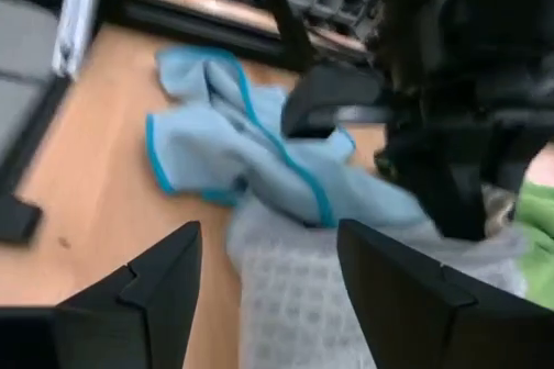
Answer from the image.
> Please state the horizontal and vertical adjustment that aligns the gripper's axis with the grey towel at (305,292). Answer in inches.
right: 1.0 in and down: 2.4 in
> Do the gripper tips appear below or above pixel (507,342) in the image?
above
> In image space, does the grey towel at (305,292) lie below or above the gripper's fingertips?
below
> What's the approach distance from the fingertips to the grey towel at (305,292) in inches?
2.0 in
